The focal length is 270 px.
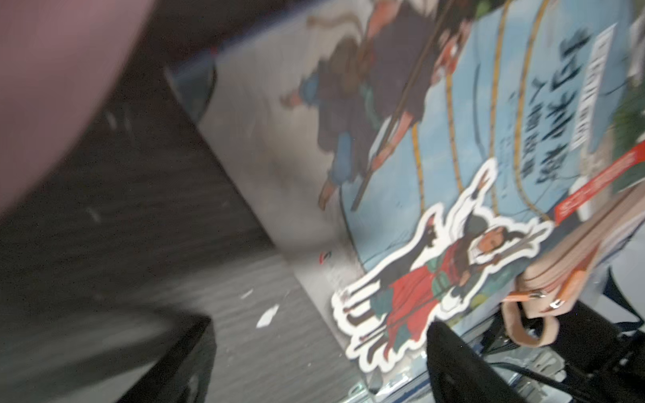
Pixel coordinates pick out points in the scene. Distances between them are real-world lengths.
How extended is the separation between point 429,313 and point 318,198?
0.427ft

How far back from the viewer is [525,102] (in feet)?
0.361

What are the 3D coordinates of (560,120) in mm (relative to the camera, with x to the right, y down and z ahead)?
(113, -37, 130)

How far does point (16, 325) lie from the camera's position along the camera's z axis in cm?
6.0

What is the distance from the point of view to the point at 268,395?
0.435ft

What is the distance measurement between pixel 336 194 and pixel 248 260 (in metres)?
0.035

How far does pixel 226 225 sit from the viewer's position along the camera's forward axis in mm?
75

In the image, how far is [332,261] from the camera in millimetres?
105

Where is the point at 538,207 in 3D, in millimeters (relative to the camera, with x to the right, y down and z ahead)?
(131, 3, 168)

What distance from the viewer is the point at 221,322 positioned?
3.69 inches

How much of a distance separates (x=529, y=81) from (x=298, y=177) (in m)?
0.098

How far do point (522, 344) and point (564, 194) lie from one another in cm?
16.7

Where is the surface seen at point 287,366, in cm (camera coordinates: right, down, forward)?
(-1.7, 7.2, 12.8)

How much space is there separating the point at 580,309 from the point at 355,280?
1.069ft

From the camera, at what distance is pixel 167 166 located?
0.194ft

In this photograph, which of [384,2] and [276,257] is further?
[276,257]

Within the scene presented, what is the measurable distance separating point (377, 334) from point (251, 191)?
121 mm

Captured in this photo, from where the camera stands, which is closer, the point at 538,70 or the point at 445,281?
the point at 538,70

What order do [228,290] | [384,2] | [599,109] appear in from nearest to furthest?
[384,2] → [228,290] → [599,109]

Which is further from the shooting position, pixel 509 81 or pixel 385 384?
pixel 385 384

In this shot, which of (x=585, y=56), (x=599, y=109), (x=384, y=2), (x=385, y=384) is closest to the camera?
(x=384, y=2)

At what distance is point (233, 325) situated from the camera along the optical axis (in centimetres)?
9.7

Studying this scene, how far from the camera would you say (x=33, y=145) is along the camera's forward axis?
0.046 m
